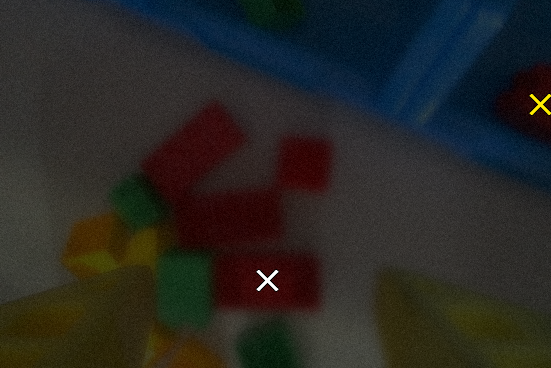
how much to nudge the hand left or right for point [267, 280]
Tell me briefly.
Looks like 0.2 cm right.
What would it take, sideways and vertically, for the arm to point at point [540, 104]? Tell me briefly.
14.3 cm right and 0.4 cm up.
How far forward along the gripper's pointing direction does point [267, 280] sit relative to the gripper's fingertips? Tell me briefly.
About 9.9 cm.
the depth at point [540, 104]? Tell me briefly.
It's 19.7 cm away.
